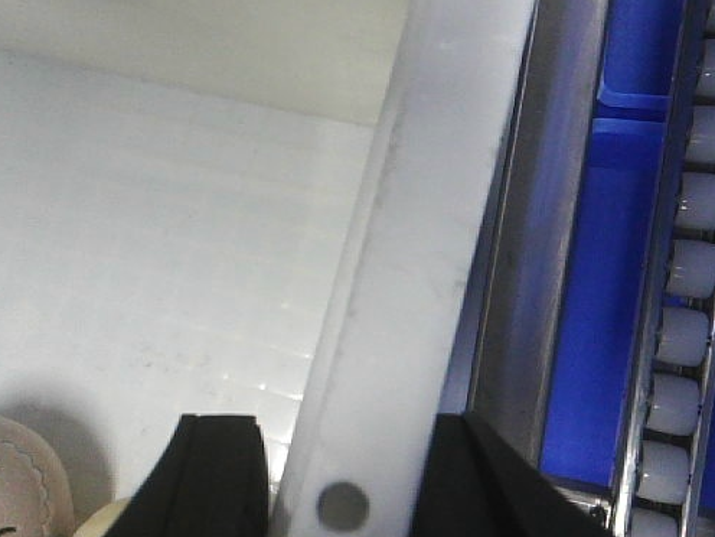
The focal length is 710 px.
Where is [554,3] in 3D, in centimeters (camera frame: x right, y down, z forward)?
(9.8, -13.3, 36.5)

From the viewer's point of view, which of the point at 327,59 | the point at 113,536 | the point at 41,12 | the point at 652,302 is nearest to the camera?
the point at 113,536

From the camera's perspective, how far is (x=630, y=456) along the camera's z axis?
1.198 feet

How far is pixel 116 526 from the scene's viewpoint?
0.275 ft

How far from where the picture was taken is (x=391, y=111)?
0.331 ft

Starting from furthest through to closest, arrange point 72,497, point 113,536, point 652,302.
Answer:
point 652,302, point 72,497, point 113,536

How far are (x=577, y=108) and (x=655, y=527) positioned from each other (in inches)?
8.35

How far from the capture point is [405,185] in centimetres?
9.8

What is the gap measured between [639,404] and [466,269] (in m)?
0.314

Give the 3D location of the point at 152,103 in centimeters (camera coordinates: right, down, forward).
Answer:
(-9.8, -7.9, 33.6)

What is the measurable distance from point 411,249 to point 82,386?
10.83 inches

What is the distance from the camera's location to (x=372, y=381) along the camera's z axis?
0.093 metres

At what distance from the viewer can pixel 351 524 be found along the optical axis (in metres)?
0.087

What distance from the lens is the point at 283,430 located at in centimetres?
31.3

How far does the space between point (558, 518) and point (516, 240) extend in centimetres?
29.8

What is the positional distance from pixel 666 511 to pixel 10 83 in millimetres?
390

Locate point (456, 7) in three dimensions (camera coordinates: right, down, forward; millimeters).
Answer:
(14, -38, 105)

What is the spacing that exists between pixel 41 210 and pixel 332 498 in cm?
30.4

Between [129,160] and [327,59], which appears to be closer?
[327,59]

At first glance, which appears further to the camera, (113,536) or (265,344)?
(265,344)

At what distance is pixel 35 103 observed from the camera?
1.143 ft

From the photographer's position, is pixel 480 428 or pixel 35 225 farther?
pixel 35 225

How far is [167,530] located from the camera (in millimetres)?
82
